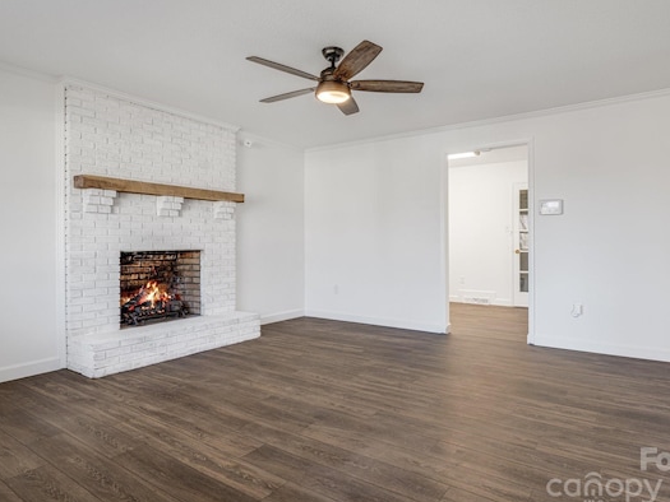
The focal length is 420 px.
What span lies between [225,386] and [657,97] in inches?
185

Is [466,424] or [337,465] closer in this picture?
[337,465]

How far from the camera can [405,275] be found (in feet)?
18.1

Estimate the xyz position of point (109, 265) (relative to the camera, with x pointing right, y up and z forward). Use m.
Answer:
(-2.16, -0.14, 4.21)

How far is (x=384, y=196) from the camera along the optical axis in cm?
572

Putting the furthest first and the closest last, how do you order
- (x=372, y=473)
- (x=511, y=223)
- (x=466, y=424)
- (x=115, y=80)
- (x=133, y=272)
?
(x=511, y=223) > (x=133, y=272) > (x=115, y=80) > (x=466, y=424) > (x=372, y=473)

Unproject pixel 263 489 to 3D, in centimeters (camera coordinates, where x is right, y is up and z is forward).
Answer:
(-33, -112, 200)

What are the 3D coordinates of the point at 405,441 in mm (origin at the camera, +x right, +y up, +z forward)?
(408, -1099, 2403)

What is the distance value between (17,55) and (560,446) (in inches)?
184

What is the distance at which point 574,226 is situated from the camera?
428 centimetres

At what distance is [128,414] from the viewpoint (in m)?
2.91

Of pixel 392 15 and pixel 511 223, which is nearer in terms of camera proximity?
pixel 392 15

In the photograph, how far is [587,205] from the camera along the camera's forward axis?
165 inches

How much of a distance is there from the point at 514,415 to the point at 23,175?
4.32 m

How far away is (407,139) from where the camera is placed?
548cm

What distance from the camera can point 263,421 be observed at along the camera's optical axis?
2.75m

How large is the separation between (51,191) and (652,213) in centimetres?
558

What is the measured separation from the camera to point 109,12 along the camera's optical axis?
9.02ft

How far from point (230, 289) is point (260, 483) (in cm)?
343

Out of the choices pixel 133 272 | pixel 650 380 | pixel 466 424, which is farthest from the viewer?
pixel 133 272

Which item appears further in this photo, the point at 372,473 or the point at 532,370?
the point at 532,370

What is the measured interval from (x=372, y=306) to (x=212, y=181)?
2.65 metres

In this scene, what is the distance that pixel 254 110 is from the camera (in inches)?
183
